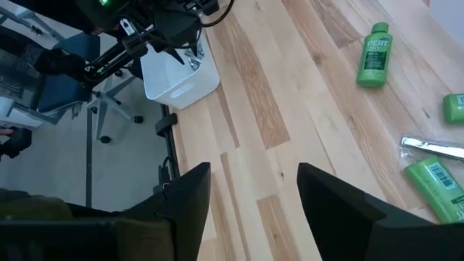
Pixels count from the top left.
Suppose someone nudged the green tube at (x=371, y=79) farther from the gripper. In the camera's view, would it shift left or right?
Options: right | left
right
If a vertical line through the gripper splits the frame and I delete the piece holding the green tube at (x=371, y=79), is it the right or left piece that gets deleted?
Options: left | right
right
